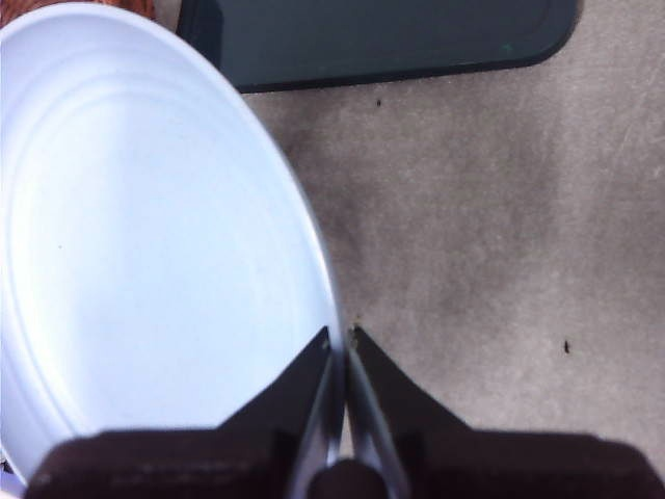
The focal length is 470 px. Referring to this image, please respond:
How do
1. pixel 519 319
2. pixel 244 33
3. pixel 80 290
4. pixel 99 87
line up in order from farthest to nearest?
1. pixel 244 33
2. pixel 519 319
3. pixel 80 290
4. pixel 99 87

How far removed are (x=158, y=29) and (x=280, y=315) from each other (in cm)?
9.3

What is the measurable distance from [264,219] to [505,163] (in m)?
0.15

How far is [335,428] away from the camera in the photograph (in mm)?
118

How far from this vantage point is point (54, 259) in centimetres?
20.1

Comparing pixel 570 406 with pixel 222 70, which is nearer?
pixel 570 406

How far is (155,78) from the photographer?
5.93 inches

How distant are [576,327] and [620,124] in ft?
0.32

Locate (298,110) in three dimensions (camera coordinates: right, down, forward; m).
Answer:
(-0.027, -0.088, 0.299)

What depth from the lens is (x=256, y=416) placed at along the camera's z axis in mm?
83

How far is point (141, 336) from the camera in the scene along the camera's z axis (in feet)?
0.63

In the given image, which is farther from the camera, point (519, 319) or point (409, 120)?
point (409, 120)

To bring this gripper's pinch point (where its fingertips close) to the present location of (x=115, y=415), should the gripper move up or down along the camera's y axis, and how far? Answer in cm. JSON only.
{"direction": "down", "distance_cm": 4.2}

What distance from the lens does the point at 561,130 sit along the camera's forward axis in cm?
23.1

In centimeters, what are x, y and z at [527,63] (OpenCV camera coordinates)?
(9.5, -9.4, 24.1)

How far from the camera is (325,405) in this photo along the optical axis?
0.338ft

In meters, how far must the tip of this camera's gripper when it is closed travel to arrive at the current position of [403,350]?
0.13

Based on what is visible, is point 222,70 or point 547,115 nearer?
point 547,115

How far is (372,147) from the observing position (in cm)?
27.4

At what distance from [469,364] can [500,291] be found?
1.54 inches

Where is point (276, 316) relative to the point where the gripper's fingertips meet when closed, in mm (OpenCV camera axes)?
(-22, -7, 34)

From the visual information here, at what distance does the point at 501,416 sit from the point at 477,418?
0.01 m

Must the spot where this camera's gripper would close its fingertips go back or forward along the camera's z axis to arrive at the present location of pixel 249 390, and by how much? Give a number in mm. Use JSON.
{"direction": "forward", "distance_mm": 45}

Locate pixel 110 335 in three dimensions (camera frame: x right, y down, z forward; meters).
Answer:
(-0.097, 0.037, 0.198)

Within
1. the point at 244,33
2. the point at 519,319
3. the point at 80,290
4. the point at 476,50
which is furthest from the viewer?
the point at 244,33

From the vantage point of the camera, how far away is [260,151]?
13.9 cm

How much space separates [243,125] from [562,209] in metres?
0.16
